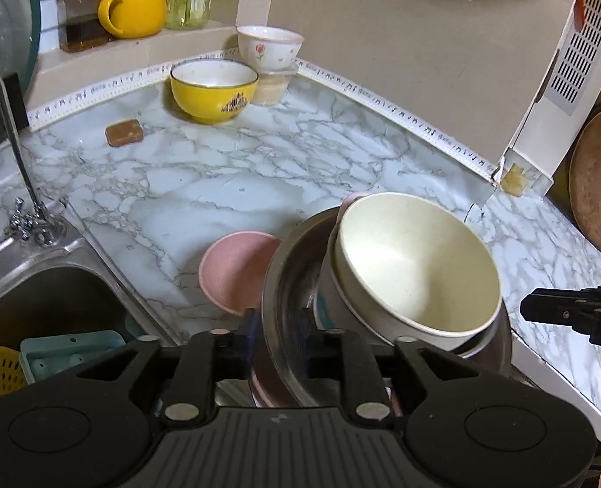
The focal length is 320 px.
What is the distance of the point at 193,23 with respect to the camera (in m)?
0.423

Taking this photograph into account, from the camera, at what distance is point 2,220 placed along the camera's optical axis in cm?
26.1

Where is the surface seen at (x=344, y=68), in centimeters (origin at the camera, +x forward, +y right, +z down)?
(50.5, 8.1, -30.3)

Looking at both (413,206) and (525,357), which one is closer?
(413,206)

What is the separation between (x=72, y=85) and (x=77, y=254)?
23.4 centimetres

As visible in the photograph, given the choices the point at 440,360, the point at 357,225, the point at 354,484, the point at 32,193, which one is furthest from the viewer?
the point at 32,193

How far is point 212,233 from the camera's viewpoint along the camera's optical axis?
1.063ft

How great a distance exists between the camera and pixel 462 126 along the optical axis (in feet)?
1.441

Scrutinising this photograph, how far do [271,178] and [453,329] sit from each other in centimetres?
28.4

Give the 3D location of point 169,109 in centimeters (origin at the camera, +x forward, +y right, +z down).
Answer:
(46.5, -20.8, -21.7)

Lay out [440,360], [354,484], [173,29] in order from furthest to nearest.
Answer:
[173,29] → [440,360] → [354,484]

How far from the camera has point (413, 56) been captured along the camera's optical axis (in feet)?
1.388

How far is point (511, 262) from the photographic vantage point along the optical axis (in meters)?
0.416

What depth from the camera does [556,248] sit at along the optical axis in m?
0.485

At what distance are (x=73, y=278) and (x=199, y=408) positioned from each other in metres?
0.316

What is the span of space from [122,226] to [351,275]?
0.252 meters

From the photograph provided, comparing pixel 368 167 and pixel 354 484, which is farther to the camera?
pixel 368 167

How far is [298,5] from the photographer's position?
474 millimetres

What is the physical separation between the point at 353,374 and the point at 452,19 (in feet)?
1.617

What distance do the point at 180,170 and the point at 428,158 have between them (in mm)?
376

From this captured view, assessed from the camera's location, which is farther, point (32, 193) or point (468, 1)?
point (468, 1)

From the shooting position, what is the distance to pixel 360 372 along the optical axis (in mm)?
77

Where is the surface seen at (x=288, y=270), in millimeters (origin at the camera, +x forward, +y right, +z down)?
(218, -8, 18)
